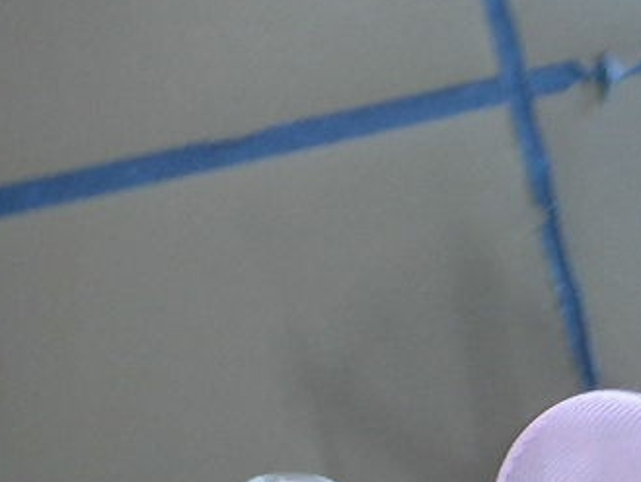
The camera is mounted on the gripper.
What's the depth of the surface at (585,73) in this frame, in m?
Around 0.349 m.

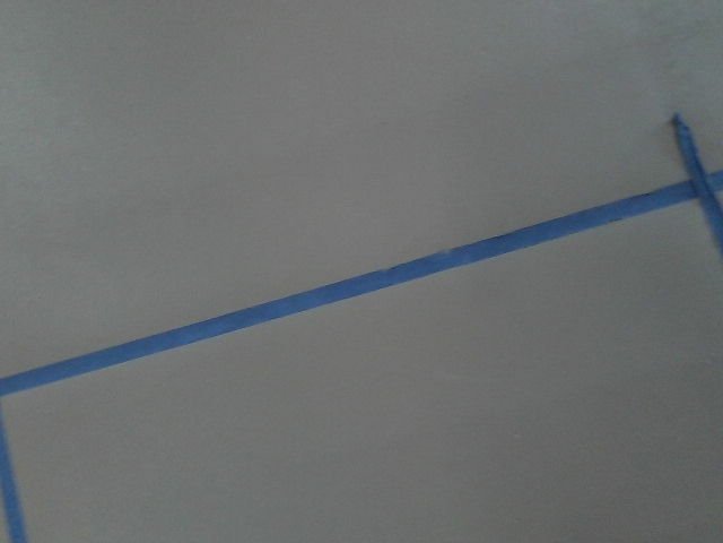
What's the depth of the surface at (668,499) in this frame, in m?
Around 0.266 m.

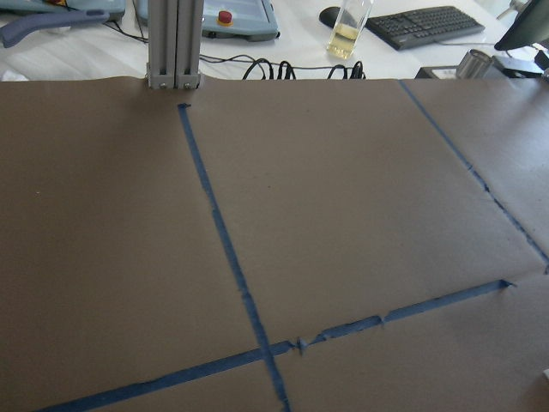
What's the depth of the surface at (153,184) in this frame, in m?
Around 0.444 m.

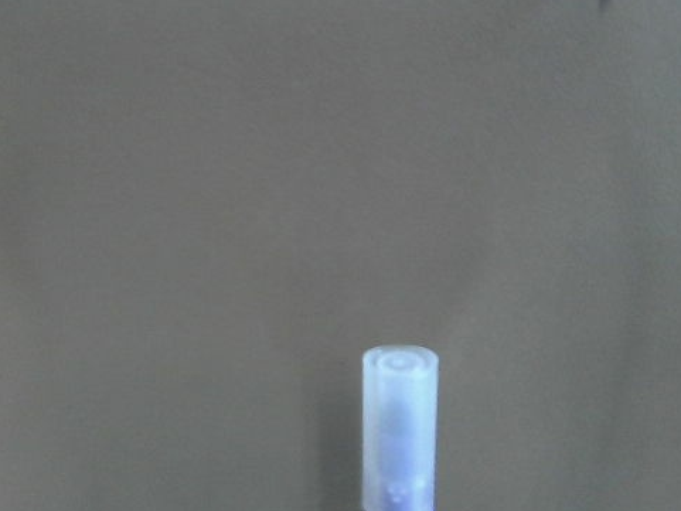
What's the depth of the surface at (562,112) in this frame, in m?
Around 0.176 m.

